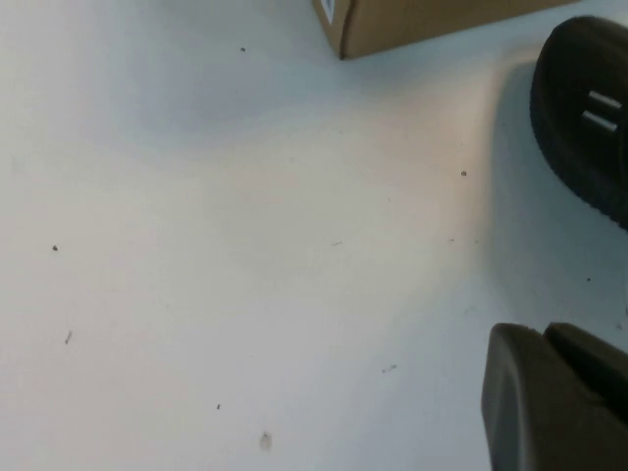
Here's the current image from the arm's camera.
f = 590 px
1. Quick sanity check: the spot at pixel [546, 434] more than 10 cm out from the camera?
no
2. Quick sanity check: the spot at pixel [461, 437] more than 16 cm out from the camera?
yes
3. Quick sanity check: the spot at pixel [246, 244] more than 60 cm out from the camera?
no
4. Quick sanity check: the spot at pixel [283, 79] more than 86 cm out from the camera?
no
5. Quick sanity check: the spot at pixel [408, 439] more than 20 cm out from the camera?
yes
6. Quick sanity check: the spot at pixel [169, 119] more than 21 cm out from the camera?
yes
